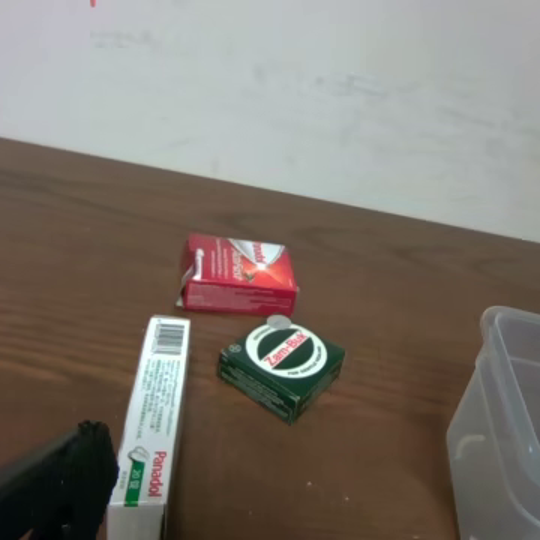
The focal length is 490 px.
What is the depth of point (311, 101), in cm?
55.4
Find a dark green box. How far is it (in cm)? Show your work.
Location: (281, 365)
Opposite edges: (255, 399), (303, 328)
Size in pixels = sqrt((303 - 255)^2 + (399 - 328)^2) = 86 px
Actual size ≈ 6.1 cm
Distance from the camera = focal length * actual size / size in pixels = 490 * 6.1 / 86 = 34.8 cm
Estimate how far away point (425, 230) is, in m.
0.617
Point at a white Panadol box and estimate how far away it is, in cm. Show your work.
Location: (152, 426)
Opposite edges: (124, 425), (178, 434)
Size in pixels = sqrt((178 - 124)^2 + (434 - 425)^2) = 55 px
Actual size ≈ 2.5 cm
Distance from the camera = focal length * actual size / size in pixels = 490 * 2.5 / 55 = 22.3 cm
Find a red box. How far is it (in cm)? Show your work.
Location: (237, 272)
Opposite edges: (184, 271), (295, 279)
Size in pixels = sqrt((295 - 184)^2 + (279 - 271)^2) = 111 px
Actual size ≈ 8.7 cm
Distance from the camera = focal length * actual size / size in pixels = 490 * 8.7 / 111 = 38.4 cm
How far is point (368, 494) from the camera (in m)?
0.284
